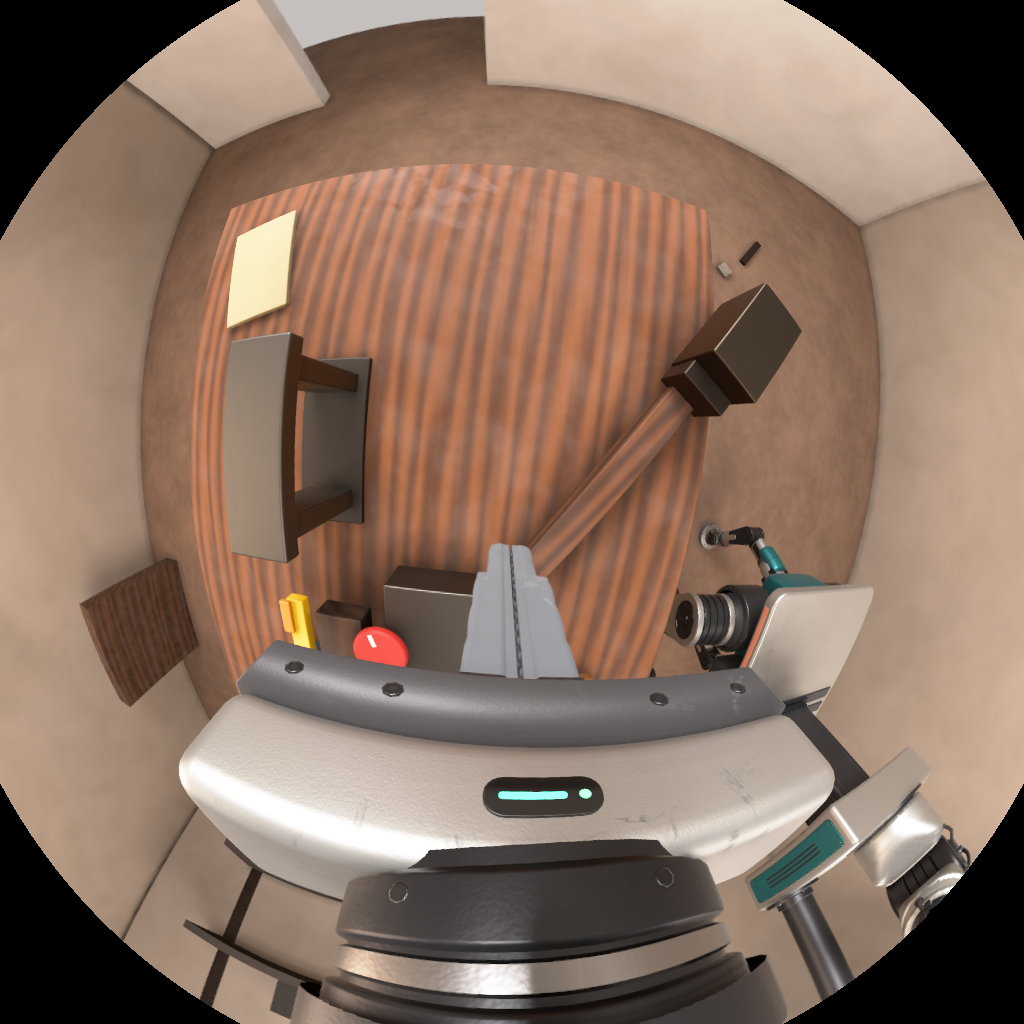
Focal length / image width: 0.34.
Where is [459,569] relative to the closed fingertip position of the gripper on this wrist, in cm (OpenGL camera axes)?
(-5.0, -2.6, -13.2)

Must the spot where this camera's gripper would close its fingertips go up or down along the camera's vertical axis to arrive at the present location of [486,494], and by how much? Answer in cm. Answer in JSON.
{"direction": "up", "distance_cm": 4.7}

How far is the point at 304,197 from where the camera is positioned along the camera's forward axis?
23.4 centimetres

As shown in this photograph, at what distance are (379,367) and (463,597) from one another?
0.22m

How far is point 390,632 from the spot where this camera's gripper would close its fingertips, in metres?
0.15

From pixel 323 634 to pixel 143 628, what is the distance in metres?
1.64

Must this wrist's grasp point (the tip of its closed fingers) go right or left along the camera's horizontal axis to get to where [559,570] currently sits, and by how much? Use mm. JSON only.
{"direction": "right", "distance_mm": 49}

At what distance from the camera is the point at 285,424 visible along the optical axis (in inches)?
7.12

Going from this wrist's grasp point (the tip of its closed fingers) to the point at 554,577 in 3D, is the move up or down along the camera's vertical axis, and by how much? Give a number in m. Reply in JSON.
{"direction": "down", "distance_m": 0.035}

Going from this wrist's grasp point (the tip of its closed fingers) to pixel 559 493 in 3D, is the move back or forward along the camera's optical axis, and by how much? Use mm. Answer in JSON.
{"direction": "forward", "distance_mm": 117}

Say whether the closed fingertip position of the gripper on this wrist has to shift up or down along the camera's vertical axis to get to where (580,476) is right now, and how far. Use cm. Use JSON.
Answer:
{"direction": "up", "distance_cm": 6.4}

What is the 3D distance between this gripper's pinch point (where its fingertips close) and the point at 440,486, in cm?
14.1

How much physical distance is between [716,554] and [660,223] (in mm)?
1218

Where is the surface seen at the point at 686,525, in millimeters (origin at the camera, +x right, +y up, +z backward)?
(182, -14, -334)

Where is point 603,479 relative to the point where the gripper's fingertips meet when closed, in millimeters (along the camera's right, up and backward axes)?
(81, 59, -87)

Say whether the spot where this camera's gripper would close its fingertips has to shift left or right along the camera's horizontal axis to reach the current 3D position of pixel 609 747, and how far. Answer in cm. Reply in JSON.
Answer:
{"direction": "right", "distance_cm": 2.0}

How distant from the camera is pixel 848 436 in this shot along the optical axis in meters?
1.08

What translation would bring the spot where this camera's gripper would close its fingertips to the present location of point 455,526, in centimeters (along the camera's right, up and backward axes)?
(-5.1, 1.7, -12.2)

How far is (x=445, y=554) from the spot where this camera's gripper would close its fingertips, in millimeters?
143

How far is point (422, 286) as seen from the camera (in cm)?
27.4
